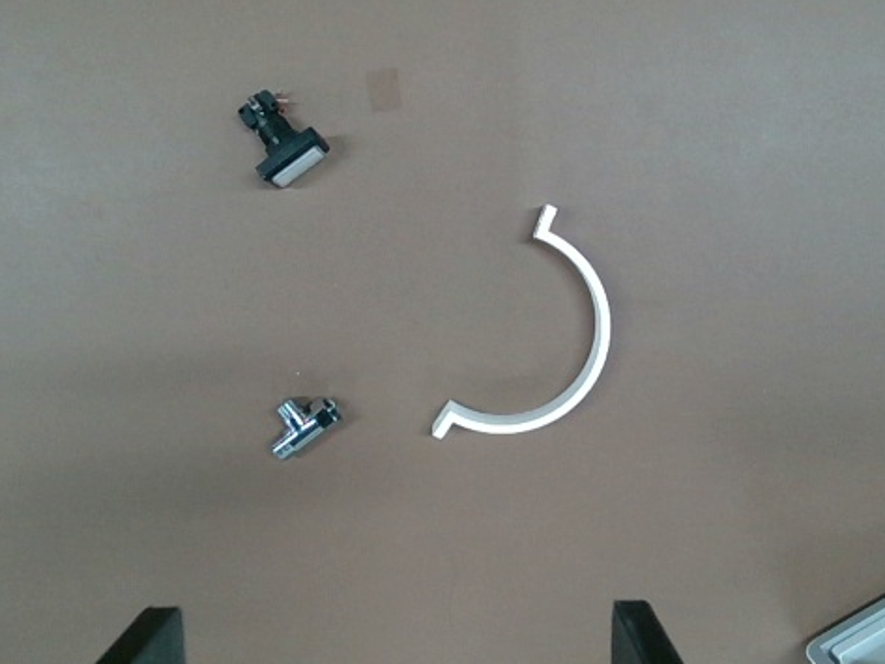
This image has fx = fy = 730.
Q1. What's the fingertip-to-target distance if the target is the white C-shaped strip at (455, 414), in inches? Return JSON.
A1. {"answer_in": 15.5}

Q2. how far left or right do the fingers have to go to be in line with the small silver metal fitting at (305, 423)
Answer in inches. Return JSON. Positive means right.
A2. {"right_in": -3.9}

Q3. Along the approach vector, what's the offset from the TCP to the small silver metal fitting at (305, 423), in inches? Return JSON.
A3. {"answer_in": 15.3}

